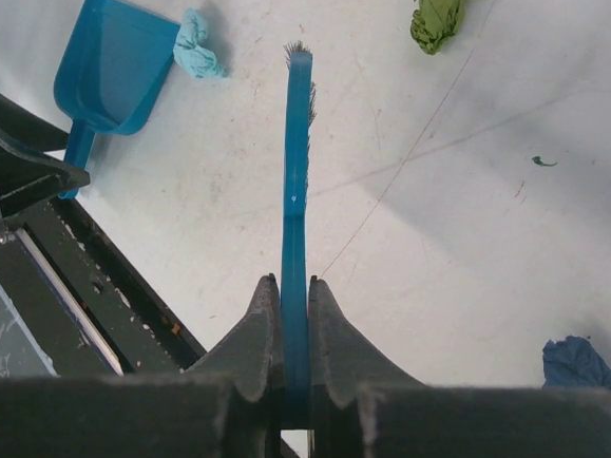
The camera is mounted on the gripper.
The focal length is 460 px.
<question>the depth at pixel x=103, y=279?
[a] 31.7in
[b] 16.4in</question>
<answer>b</answer>
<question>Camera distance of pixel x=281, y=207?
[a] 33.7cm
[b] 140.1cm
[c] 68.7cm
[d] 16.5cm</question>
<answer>a</answer>
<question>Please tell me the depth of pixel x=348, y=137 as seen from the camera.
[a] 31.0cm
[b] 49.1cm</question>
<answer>a</answer>
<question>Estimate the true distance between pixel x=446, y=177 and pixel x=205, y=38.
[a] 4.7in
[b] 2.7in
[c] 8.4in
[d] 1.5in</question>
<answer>c</answer>
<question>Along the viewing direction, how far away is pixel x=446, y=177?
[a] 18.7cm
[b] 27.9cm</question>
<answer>b</answer>
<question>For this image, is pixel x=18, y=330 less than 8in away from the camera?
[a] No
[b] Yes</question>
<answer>a</answer>
